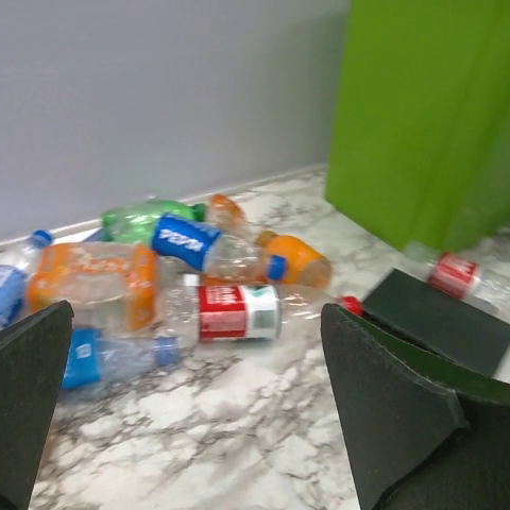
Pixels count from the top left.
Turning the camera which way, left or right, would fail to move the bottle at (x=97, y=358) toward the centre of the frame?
right
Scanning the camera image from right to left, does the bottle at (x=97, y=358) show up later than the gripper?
yes
